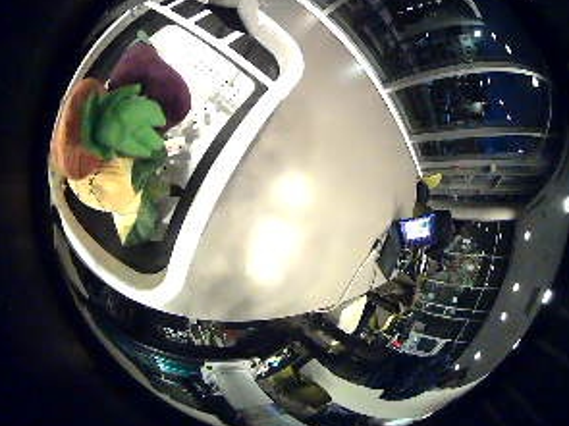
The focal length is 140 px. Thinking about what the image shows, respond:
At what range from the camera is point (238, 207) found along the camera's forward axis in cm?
26.0

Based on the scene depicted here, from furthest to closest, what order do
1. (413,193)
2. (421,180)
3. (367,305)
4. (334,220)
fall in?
(367,305) > (421,180) > (413,193) > (334,220)

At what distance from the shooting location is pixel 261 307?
323 millimetres

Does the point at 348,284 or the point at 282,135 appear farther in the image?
the point at 348,284

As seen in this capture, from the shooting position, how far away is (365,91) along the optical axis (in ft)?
1.266

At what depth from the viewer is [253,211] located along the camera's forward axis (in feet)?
0.905

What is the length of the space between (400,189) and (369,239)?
450mm

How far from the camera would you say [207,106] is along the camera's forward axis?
0.539 ft

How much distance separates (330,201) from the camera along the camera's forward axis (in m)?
0.378

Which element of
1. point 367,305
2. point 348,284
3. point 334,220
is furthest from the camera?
point 367,305

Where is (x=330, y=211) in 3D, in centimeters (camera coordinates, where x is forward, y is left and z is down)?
(38.4, -12.5, -0.3)

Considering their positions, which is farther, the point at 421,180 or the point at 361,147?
the point at 421,180

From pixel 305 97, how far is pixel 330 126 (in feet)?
0.349

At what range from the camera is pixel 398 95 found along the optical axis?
1458 mm

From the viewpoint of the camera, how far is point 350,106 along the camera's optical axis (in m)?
0.355

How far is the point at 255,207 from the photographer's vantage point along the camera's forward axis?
276 millimetres

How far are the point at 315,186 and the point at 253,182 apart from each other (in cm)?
15.4

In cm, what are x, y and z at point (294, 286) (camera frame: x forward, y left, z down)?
(36.2, -2.0, 18.9)

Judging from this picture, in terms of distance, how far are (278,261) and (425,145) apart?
476.5cm

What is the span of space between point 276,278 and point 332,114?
1.474ft

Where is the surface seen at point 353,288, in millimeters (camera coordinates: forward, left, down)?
(538, -270, 326)

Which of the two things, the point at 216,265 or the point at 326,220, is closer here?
the point at 216,265

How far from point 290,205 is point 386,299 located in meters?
1.940
